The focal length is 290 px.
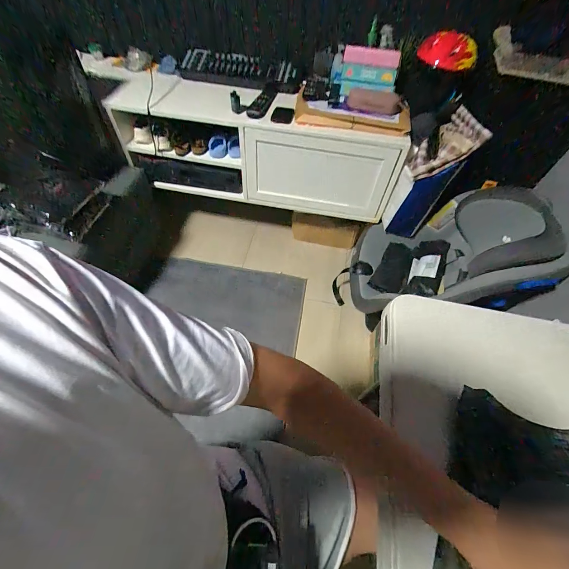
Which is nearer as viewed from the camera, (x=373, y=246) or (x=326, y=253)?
(x=373, y=246)

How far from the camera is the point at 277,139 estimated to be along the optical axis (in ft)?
3.418

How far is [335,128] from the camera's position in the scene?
3.265 feet

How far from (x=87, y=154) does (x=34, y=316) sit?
1349 mm

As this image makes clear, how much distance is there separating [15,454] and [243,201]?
3.979ft

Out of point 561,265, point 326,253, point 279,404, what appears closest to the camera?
point 279,404

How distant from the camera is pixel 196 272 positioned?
1368 millimetres

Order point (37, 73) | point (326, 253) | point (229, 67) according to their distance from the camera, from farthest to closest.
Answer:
point (326, 253) → point (229, 67) → point (37, 73)

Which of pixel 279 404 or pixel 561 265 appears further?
pixel 561 265

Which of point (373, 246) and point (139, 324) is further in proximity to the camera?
point (373, 246)

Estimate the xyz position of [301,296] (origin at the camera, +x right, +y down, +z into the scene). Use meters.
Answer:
(0.076, 0.054, 1.307)

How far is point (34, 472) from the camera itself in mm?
175

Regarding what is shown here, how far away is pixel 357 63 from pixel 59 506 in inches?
49.37

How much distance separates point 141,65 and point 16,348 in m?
1.416

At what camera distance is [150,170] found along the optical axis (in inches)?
49.08

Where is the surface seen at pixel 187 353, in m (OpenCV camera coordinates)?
(-0.090, 0.064, 0.273)

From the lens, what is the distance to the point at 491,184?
3.553 ft

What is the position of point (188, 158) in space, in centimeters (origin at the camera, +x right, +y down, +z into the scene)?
(-38.4, -50.6, 117.5)

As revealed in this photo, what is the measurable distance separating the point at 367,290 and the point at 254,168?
2.149 feet

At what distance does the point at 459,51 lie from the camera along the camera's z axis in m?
0.897

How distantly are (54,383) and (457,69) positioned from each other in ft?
4.168

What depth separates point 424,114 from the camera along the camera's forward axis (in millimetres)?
965

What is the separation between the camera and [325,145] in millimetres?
1034
